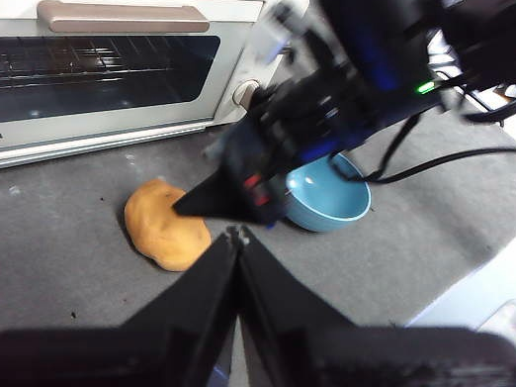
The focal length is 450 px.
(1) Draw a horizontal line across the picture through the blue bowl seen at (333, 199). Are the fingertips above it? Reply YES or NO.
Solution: NO.
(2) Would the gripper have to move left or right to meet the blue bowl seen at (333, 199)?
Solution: Right.
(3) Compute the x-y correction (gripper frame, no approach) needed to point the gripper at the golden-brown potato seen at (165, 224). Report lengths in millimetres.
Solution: Left by 64 mm, down by 129 mm.
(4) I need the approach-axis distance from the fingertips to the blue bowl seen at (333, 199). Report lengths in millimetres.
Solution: 382 mm.
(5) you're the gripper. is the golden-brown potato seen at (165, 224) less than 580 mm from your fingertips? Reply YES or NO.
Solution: YES.
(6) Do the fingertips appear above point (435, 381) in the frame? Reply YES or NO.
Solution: YES.
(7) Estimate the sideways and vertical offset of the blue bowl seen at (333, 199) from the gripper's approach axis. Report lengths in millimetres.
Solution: Right by 116 mm, down by 175 mm.
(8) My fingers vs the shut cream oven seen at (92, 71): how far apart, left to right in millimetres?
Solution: Left by 129 mm.
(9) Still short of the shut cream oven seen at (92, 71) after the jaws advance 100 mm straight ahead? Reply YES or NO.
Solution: YES.
